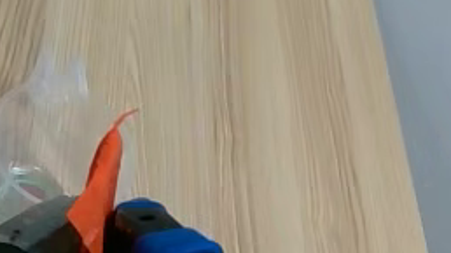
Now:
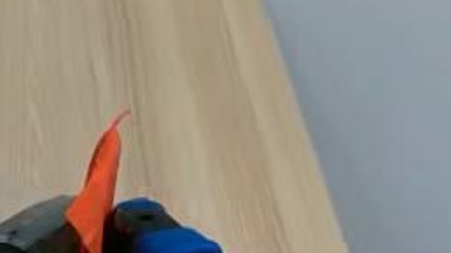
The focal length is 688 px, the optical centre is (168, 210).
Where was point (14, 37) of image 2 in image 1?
out of view
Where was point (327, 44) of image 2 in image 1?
[425, 7]
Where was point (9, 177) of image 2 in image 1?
[104, 111]
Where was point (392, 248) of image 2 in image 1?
out of view
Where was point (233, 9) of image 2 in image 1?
out of view
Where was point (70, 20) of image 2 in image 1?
out of view
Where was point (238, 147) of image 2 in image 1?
[323, 102]
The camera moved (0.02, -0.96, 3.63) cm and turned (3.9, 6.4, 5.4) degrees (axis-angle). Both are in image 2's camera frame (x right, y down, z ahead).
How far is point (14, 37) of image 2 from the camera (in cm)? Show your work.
Same point in image 1: out of view, so can't triangulate
Depth by eye ≈ 60.9 cm
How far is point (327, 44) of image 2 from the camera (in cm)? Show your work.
Same point in image 1: (425, 7)
Lens distortion: small
With the camera's turn undone = (425, 7) rotated by (-3.9, -6.4, -5.4) degrees = (320, 44)
Parallax in x = 320 - 327 = -7 px, too small to triangulate
Depth by eye ≈ 93.8 cm
